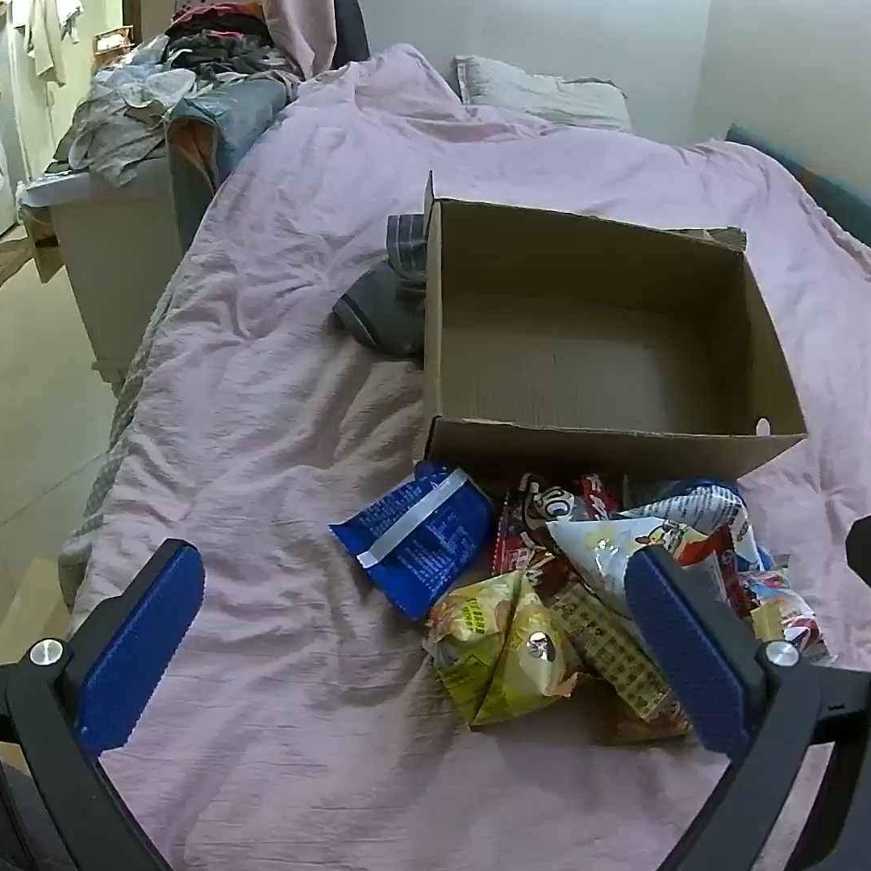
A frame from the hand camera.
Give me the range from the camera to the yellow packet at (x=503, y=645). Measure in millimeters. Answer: 191 millimeters
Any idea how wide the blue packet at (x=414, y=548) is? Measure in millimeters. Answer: 83 millimeters
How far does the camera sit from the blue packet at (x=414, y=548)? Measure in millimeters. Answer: 267 millimeters
